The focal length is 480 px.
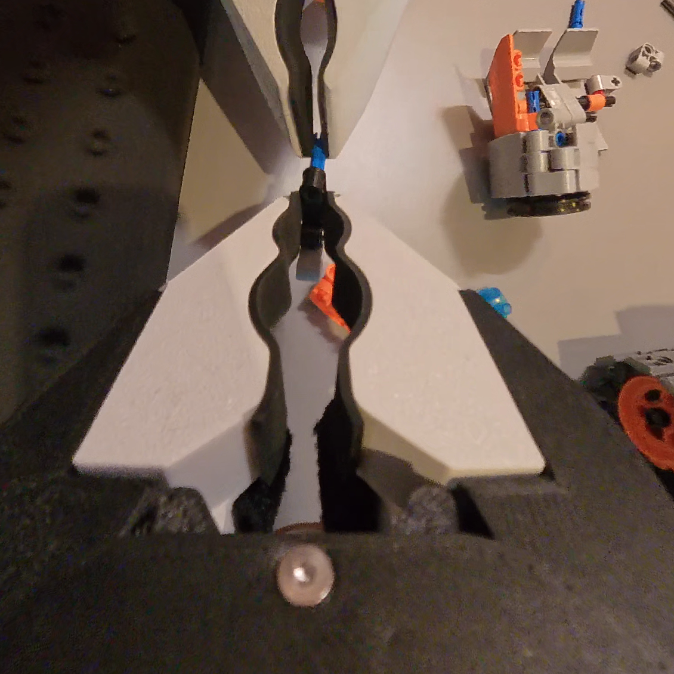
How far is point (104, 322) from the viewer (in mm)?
140

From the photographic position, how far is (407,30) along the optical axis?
7.95 inches

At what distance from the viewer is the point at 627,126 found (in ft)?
0.771

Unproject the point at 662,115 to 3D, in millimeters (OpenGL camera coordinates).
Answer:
(169, 117, -242)

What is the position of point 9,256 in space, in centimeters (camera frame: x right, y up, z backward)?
(-9.6, 2.4, -13.4)

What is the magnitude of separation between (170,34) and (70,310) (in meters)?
0.102

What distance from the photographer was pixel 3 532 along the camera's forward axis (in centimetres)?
6.0

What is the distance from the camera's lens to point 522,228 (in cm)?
21.2

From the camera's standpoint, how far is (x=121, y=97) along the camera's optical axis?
5.66 inches

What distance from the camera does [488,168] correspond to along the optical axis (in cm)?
20.2

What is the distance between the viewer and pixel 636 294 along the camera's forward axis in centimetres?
22.7

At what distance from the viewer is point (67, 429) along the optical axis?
0.070 metres

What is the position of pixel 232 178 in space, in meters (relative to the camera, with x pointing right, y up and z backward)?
(-0.040, 0.062, -0.175)

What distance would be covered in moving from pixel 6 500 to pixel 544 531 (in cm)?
6.5
